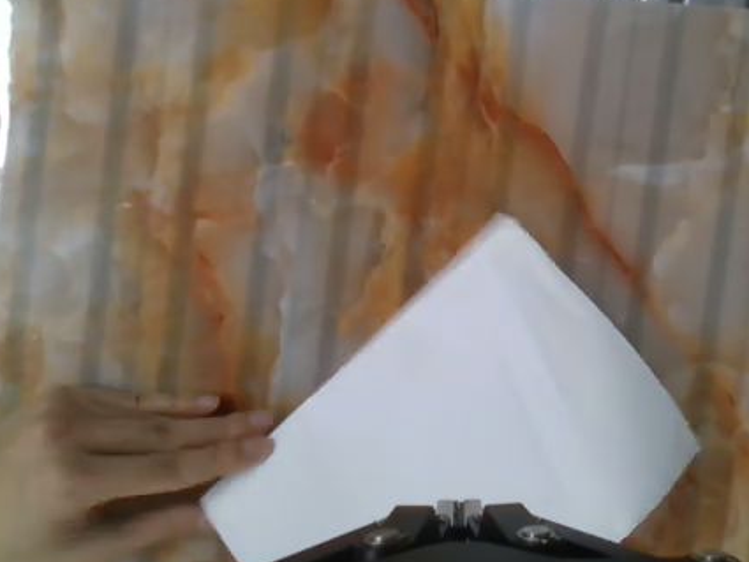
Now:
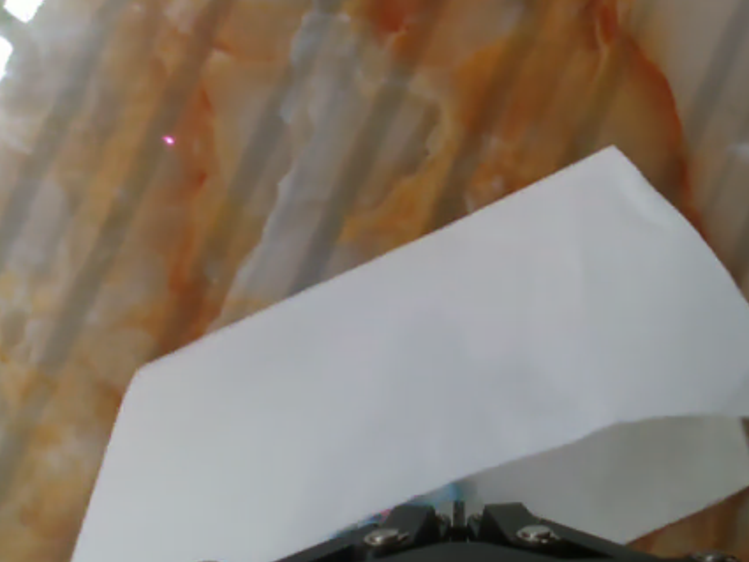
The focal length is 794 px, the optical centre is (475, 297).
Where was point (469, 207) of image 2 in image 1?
[428, 277]
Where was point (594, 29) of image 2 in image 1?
[481, 112]
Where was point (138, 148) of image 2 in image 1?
[165, 311]
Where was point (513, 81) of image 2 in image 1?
[432, 171]
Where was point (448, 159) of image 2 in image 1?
[401, 246]
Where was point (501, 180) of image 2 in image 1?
[446, 249]
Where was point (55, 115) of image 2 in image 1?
[93, 306]
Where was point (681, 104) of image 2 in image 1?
[564, 150]
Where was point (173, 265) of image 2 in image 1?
[221, 390]
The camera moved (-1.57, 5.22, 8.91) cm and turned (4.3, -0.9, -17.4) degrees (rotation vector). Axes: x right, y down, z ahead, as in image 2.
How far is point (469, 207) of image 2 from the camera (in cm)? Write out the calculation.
Match in image 1: (428, 277)
Lens distortion: small
Without the rotation = (428, 277) rotated by (-4.3, 0.9, 17.4) degrees = (439, 324)
Shift in y = 324 - 207 = 117 px
Pixels from centre = 324 - 297 = 27 px
Depth = (focal length × move down - pixels from centre × move ahead) / shift = (794 × 5.22 - 27 × 8.91) / 117 = (4144.68 - 240.57) / 117 = 3904.11 / 117 = 33.4 cm
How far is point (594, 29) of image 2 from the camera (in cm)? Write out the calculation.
Match in image 1: (481, 112)
Lens distortion: small
Without the rotation = (481, 112) rotated by (-4.3, 0.9, 17.4) degrees = (539, 185)
Shift in y = 185 - 29 = 156 px
Pixels from centre = 185 - 297 = -112 px
Depth = (focal length × move down - pixels from centre × move ahead) / shift = (794 × 5.22 - (-112) × 8.91) / 156 = (4144.68 - (-997.92)) / 156 = 5142.6 / 156 = 33.0 cm
